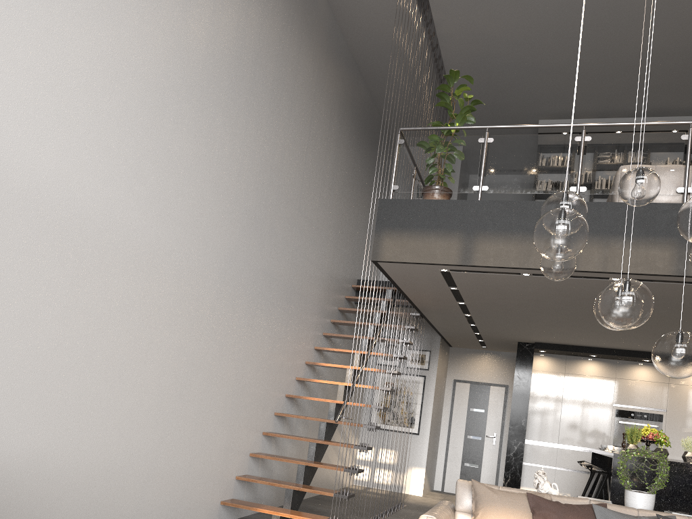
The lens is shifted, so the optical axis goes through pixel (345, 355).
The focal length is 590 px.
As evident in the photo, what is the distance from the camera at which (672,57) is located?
282 inches

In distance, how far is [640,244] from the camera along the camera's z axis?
15.9 feet

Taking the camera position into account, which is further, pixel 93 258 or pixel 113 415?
pixel 113 415

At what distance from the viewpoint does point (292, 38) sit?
6.18 metres

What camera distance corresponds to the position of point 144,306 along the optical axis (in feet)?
14.1

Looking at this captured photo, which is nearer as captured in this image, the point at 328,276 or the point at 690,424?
the point at 328,276

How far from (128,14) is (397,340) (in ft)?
14.7

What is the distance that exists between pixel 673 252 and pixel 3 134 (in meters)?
4.74

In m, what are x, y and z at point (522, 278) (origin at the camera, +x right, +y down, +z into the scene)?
(1.63, -0.71, 5.46)

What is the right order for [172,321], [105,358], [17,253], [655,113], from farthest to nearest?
[655,113], [172,321], [105,358], [17,253]

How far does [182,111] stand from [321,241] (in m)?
3.17

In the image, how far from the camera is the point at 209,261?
16.6ft

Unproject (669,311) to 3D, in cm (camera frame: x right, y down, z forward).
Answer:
(327, -45, 598)

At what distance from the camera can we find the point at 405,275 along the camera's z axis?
233 inches

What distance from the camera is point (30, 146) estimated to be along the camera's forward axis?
10.6 feet

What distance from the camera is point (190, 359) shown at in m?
4.93

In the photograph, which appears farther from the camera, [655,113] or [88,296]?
[655,113]

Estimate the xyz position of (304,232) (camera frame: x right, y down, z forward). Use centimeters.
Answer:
(-49, -146, 697)

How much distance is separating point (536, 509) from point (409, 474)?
567cm

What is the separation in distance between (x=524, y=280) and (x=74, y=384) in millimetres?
3910

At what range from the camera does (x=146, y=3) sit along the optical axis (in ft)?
13.1

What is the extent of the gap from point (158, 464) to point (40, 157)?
239 centimetres

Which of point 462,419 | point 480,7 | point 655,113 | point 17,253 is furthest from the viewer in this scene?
point 462,419
